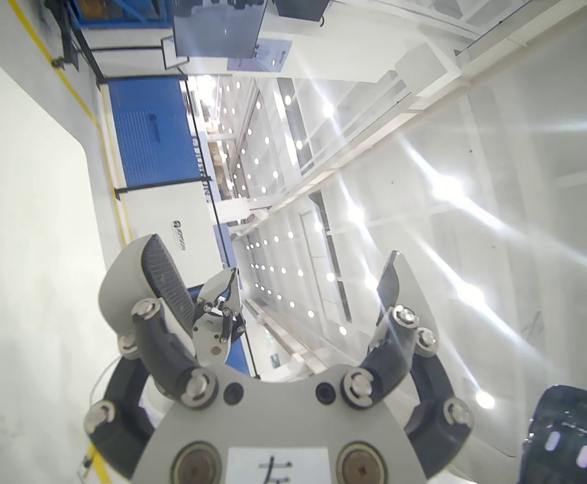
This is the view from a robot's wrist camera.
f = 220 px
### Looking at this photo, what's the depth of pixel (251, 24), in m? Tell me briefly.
The depth of pixel (251, 24) is 1.99 meters.

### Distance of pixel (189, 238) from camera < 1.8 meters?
Nope.

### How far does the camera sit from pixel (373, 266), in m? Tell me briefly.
Pixel (373, 266) has a depth from the camera of 7.92 meters.

